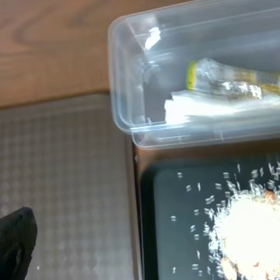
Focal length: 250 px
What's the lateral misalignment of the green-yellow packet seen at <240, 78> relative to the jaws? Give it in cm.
Something like 10.3 cm to the right.
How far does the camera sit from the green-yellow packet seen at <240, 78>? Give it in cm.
Roughly 31.6 cm.
